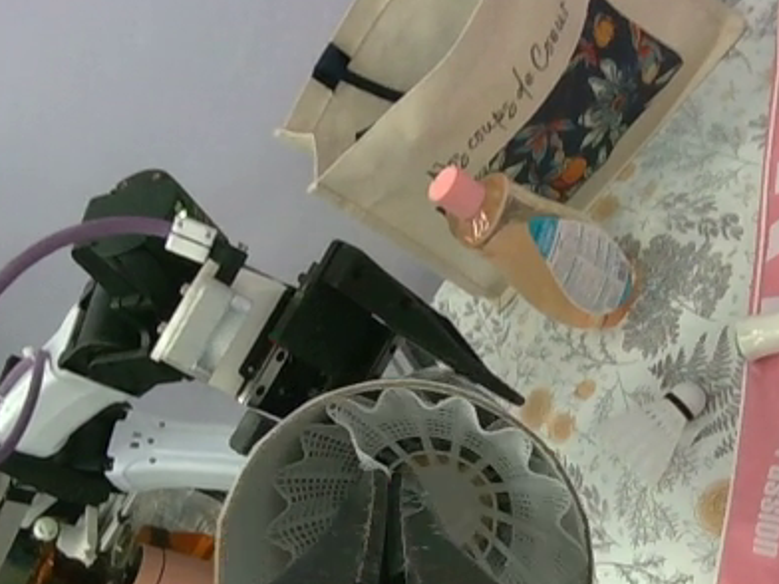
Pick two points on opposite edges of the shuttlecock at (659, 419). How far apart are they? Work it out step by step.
Real size ≈ 8.4 cm
Edges: (622, 462), (692, 383)
Size in the image = sqrt((692 - 622)^2 + (462 - 383)^2) = 106 px
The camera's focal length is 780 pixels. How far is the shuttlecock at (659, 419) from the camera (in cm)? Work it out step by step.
Distance from the camera = focal length * real size / size in the image = 780 * 8.4 / 106 = 61.8 cm
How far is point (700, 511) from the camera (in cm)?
53.9
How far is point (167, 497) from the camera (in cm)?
111.9
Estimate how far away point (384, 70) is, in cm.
75.7
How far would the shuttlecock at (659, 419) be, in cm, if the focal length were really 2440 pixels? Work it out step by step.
Distance from the camera = focal length * real size / size in the image = 2440 * 8.4 / 106 = 193.4 cm
